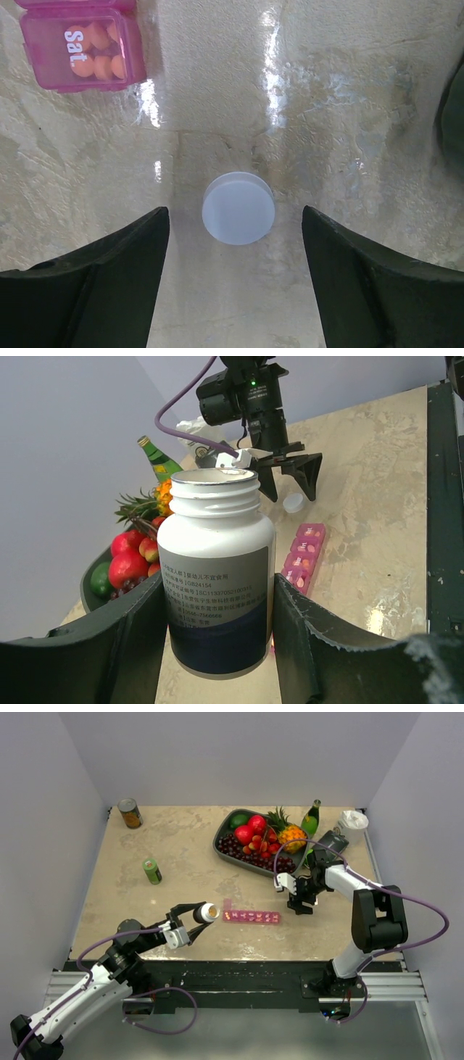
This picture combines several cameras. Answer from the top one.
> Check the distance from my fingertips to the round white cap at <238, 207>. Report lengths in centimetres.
0.4 cm.
